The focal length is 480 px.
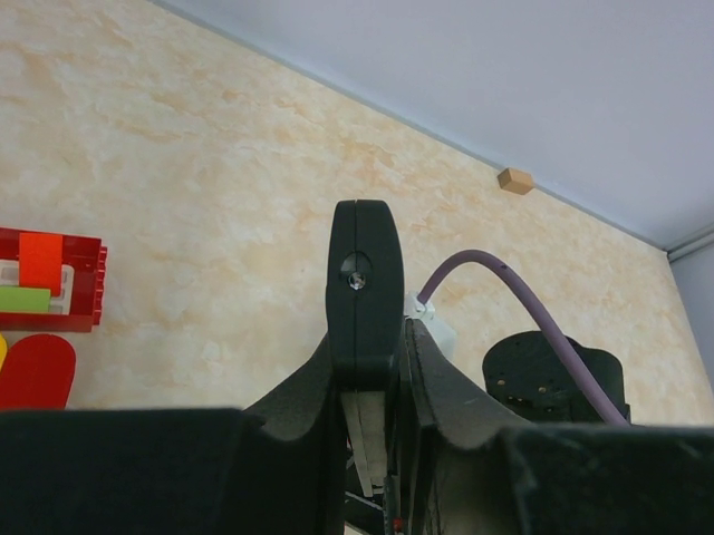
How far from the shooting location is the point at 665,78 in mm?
622

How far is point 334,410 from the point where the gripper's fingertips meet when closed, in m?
0.052

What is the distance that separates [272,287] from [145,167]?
160mm

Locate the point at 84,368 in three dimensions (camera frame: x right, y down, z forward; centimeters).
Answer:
(-19.7, 7.3, 35.6)

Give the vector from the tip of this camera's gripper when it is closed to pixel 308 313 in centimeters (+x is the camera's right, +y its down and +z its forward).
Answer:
(-5.3, 2.5, 31.6)

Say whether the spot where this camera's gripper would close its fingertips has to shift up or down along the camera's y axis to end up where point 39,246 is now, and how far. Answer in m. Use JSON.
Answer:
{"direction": "up", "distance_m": 0.034}

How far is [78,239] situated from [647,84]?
0.698 meters

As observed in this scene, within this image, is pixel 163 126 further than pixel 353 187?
No

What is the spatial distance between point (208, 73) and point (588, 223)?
2.096ft

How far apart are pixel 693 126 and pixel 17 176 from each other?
837mm

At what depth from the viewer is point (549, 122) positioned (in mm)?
696

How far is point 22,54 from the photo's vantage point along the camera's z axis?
446mm

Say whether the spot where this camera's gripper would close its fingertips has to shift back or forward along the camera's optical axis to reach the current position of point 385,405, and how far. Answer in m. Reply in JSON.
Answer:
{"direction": "back", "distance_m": 0.055}

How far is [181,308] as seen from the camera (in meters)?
0.409

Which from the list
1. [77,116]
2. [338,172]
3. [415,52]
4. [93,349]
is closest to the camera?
[93,349]

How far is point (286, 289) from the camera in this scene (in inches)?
18.33

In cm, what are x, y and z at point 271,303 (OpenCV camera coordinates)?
(-7.9, 3.4, 45.2)

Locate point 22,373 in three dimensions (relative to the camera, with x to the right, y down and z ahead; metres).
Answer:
(-0.209, 0.067, 0.309)

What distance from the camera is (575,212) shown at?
0.803 meters

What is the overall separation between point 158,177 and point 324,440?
431 millimetres

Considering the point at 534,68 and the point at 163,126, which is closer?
the point at 163,126

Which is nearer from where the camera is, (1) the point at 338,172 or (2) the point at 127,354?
(2) the point at 127,354

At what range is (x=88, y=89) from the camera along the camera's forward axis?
1.513 feet

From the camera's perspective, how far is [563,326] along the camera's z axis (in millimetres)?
649

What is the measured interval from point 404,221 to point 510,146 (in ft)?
0.889

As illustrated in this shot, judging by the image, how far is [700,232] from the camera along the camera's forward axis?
2.935 feet

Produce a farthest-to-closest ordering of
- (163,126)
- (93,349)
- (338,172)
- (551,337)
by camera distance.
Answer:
(338,172) > (163,126) > (93,349) > (551,337)
